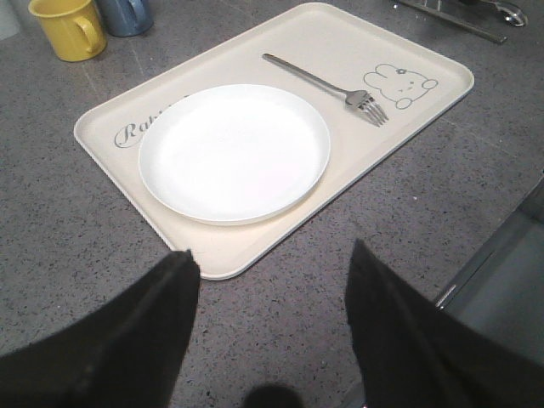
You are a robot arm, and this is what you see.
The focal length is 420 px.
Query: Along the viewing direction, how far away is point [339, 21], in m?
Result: 0.566 meters
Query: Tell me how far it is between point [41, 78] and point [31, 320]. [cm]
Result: 33.2 centimeters
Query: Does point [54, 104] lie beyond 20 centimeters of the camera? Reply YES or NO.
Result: YES
